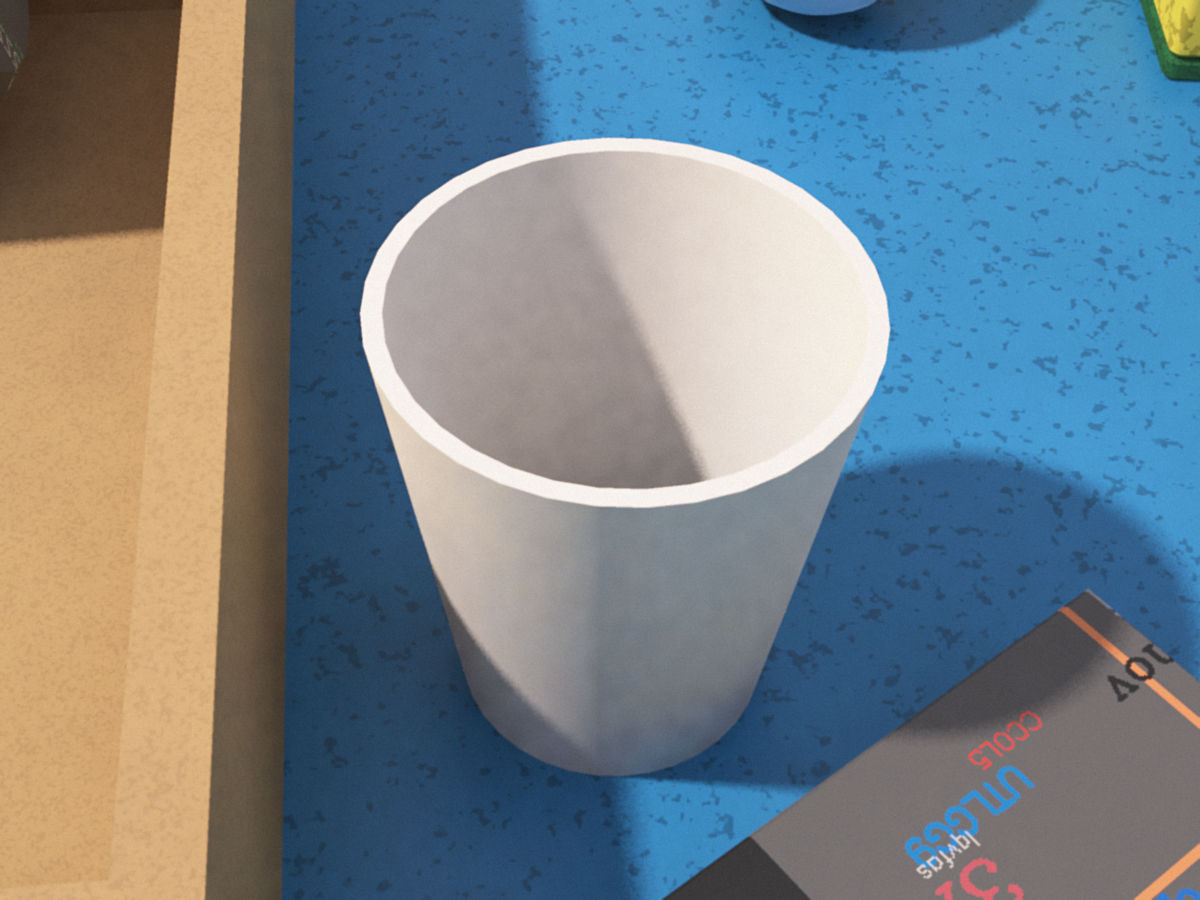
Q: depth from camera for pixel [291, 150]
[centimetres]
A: About 41.3 centimeters
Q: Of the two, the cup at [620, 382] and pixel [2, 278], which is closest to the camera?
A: The cup at [620, 382]
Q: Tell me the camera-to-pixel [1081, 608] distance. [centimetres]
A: About 30.5 centimeters
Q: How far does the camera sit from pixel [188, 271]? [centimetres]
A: About 28.1 centimeters
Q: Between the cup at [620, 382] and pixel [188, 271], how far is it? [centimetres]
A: About 7.7 centimeters
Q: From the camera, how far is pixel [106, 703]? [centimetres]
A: About 31.4 centimeters
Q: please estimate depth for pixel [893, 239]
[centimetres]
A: About 40.1 centimeters
